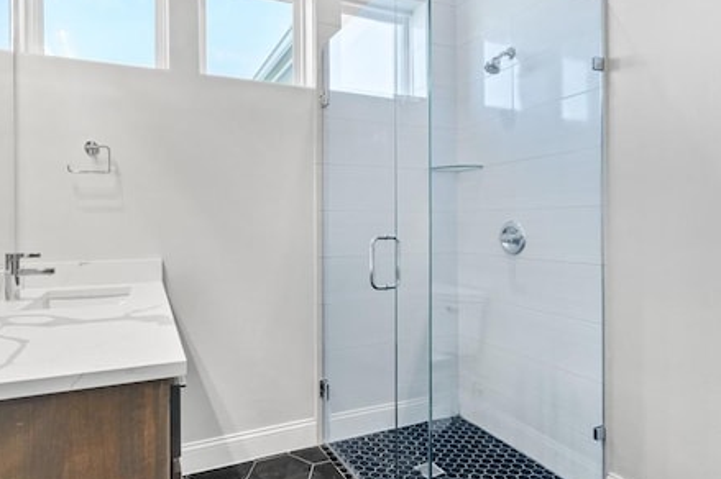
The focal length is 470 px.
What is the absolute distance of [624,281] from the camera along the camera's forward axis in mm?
1907

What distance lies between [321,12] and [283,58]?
0.99ft

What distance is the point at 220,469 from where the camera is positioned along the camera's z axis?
86.5 inches

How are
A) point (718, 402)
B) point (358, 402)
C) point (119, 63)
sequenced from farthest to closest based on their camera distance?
point (358, 402) > point (119, 63) > point (718, 402)

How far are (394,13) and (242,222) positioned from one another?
116 cm

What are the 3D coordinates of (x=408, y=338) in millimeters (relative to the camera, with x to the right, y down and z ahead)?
(197, 419, 2024)

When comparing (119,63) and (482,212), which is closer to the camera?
(119,63)

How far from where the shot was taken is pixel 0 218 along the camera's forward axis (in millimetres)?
1635

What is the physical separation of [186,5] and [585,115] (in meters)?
1.81

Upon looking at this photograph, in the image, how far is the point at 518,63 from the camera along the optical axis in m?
2.20

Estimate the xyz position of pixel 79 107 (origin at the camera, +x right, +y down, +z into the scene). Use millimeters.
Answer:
(-1178, -554, 1867)

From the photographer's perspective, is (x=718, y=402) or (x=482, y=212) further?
(x=482, y=212)

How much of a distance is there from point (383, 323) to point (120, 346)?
1.29m

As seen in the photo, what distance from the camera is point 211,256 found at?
7.10ft

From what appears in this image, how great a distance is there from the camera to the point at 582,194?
80.2 inches

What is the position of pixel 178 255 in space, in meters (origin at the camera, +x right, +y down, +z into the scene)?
(-0.83, 0.07, 2.09)

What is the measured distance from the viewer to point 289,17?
244cm

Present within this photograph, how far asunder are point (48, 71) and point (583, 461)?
2.75 meters

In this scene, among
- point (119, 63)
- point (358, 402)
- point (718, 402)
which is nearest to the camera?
point (718, 402)

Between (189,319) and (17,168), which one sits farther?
(189,319)

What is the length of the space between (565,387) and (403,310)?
2.66 feet

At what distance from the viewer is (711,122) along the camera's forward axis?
1.59m

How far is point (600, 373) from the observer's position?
2021 mm
